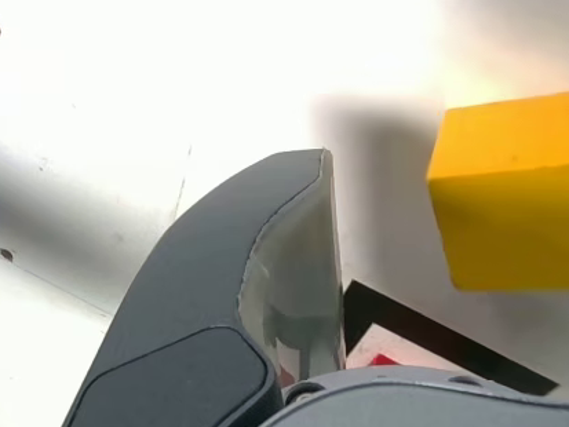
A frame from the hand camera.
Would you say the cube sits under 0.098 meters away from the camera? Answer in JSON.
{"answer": false}

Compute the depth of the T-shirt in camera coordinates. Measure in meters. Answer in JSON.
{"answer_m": null}

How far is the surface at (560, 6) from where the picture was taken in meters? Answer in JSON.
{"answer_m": 0.136}

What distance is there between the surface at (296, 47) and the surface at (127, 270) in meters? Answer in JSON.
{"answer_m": 0.153}

